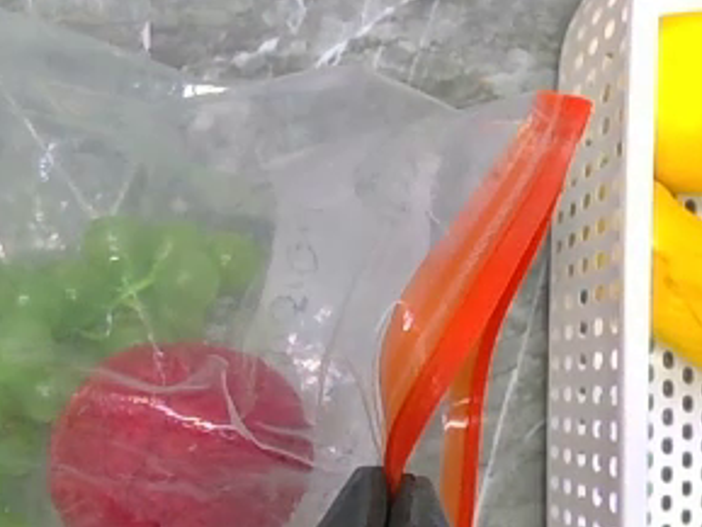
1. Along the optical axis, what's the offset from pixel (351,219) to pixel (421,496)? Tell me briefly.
-222 mm, approximately.
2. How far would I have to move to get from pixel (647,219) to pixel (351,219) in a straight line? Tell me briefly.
109 mm or so.
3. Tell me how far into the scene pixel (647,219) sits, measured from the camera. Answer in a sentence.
Its depth is about 288 mm.
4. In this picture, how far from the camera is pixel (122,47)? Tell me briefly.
Looks like 328 mm.
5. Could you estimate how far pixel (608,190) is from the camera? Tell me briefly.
Approximately 310 mm.
